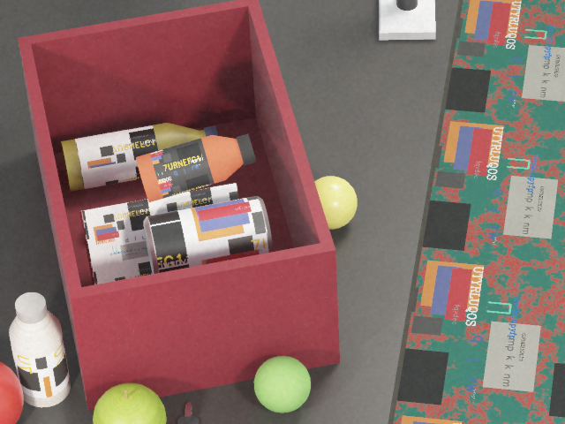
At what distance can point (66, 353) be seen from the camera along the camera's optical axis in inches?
98.04

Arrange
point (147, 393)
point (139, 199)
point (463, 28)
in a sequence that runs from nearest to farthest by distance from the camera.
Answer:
point (147, 393) → point (139, 199) → point (463, 28)

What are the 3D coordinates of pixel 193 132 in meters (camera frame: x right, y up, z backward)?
(-0.097, 0.086, -2.637)

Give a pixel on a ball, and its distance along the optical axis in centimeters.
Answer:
(282,384), 238.5 centimeters

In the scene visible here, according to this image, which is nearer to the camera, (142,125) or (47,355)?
(47,355)

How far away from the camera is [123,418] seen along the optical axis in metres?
2.35

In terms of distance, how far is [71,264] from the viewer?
2345 mm

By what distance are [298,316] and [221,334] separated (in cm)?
7.9

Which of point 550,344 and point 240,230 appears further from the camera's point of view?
point 550,344

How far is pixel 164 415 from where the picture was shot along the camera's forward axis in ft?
7.80

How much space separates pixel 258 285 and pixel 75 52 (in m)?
0.39

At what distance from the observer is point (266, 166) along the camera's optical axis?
265.9 cm

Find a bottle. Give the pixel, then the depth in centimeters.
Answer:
(120,153), 261.2 centimeters

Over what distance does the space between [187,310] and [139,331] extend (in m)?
0.05

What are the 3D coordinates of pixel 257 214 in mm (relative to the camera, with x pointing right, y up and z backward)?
(-25, -2, -2423)

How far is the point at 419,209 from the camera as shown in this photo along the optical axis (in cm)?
260.9

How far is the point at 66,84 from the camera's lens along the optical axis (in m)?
2.62

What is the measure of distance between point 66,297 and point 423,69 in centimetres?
53.2

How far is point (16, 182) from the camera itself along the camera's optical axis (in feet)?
8.74
